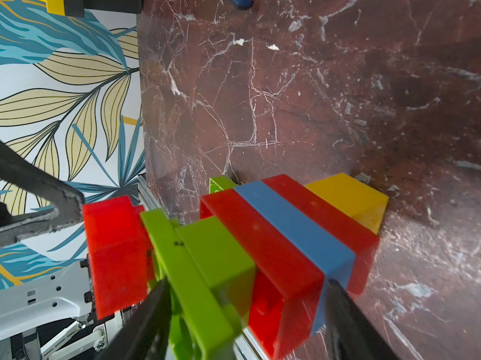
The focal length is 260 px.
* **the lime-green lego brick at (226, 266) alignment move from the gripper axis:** 0.8 centimetres to the left and 1.1 centimetres up
